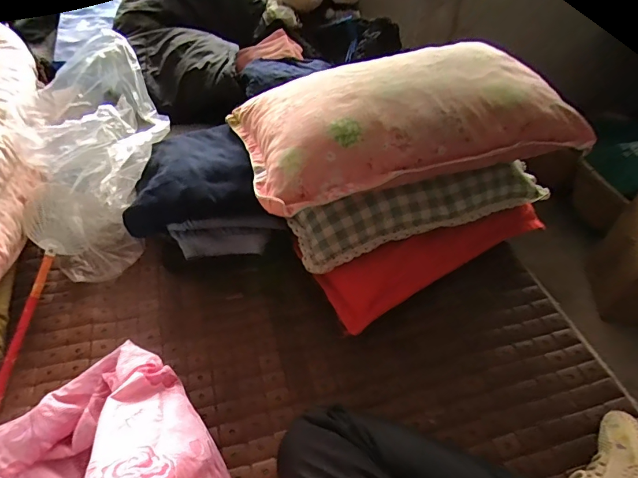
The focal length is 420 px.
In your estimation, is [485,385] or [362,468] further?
[485,385]

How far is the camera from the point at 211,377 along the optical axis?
26.41 inches

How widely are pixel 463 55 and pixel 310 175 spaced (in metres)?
0.423

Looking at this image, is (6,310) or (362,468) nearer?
(362,468)

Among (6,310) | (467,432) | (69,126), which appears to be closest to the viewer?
(467,432)

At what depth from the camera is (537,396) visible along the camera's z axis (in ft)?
2.172

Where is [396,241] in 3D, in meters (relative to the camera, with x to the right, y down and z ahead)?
(0.139, 0.005, 0.761)

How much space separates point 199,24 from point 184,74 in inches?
10.44

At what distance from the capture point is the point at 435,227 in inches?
30.27

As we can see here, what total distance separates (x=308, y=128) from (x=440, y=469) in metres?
0.478

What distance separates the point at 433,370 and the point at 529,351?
0.556 feet

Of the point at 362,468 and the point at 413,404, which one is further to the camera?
the point at 413,404

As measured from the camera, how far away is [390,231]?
750 mm

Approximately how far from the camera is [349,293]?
744 mm

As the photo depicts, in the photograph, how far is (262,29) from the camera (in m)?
1.220

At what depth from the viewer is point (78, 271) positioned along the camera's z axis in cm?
79.6

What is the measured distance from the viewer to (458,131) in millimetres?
670

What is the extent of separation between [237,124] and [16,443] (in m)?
0.599

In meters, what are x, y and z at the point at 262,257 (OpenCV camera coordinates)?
(-0.103, 0.033, 0.767)

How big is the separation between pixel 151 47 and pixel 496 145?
76.6 centimetres

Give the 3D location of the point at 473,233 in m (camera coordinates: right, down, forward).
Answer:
(0.294, -0.010, 0.803)

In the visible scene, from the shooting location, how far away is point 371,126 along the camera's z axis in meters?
0.636

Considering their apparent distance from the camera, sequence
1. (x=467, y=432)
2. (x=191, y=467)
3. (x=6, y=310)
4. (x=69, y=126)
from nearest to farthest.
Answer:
(x=191, y=467), (x=467, y=432), (x=6, y=310), (x=69, y=126)
